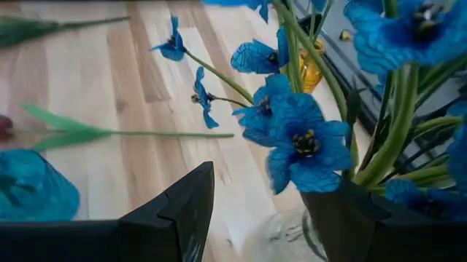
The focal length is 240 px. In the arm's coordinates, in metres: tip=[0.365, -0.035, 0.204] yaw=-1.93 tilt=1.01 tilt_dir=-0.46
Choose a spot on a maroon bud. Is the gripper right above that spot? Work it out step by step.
Maroon bud: pixel (5, 121)
Spot straight below the gripper: (215, 253)
Error right in the picture ≈ -0.276 m
Error up in the picture ≈ 0.134 m
Picture right, in the arm's axes = (cos(yaw), sin(yaw)) = (cos(-1.93), sin(-1.93)) = (-0.352, -0.936)
Picture up, in the arm's axes = (-sin(yaw), cos(yaw)) = (0.936, -0.352)
Move = error right × picture right + error up × picture up = -0.276 × (-0.352, -0.936) + 0.134 × (0.936, -0.352) = (0.223, 0.211) m
New position = tip + move = (0.365, -0.035) + (0.223, 0.211) = (0.588, 0.176) m
Distance to move = √(0.223² + 0.211²) = 0.307 m
Lined up (within 0.02 m)? 0.307 ≥ 0.02, so no
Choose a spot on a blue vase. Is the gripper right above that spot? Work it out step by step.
Blue vase: pixel (39, 196)
Spot straight below the gripper: (215, 253)
Error right in the picture ≈ -0.167 m
Error up in the picture ≈ 0.028 m
Picture right, in the arm's axes = (cos(yaw), sin(yaw)) = (cos(-1.93), sin(-1.93)) = (-0.352, -0.936)
Picture up, in the arm's axes = (-sin(yaw), cos(yaw)) = (0.936, -0.352)
Move = error right × picture right + error up × picture up = -0.167 × (-0.352, -0.936) + 0.028 × (0.936, -0.352) = (0.085, 0.146) m
New position = tip + move = (0.365, -0.035) + (0.085, 0.146) = (0.450, 0.111) m
Distance to move = √(0.085² + 0.146²) = 0.169 m
Lined up (within 0.02 m)? 0.169 ≥ 0.02, so no
